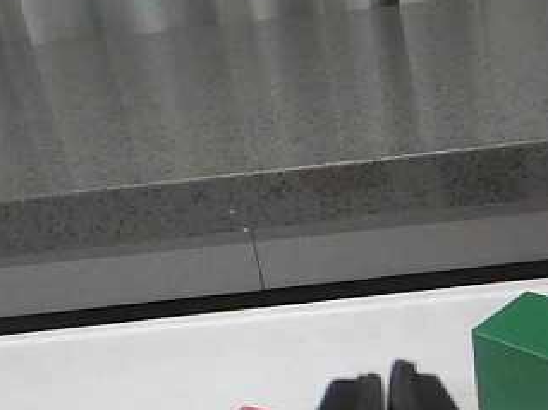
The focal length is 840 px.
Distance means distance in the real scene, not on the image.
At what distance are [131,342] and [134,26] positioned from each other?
669 mm

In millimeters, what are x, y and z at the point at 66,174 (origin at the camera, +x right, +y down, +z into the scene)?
(-134, -20, 579)

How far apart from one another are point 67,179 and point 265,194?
133 millimetres

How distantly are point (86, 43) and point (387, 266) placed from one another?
0.66 meters

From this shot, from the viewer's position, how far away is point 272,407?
45.4 cm

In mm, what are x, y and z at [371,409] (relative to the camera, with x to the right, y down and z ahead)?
(12, 24, 99)

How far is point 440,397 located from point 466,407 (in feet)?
1.10

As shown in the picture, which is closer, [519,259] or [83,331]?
[519,259]

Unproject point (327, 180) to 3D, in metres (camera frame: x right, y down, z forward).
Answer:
(0.032, -0.015, 0.518)

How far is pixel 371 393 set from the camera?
10.4 centimetres

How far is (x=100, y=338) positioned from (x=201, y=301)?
0.07 meters

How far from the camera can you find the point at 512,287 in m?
0.52

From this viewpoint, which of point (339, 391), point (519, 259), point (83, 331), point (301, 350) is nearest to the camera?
point (339, 391)

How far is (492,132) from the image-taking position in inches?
20.54

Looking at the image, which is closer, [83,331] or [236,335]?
[236,335]

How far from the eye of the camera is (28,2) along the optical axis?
3.639 feet

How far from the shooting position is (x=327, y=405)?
0.333ft

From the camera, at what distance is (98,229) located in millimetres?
550

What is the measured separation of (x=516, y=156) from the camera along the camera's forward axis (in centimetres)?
49.8

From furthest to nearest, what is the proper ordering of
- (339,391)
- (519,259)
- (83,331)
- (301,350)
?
(83,331)
(519,259)
(301,350)
(339,391)

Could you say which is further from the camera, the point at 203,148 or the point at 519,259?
the point at 203,148

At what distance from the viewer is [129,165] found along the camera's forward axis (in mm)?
577

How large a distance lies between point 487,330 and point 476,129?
0.17 meters
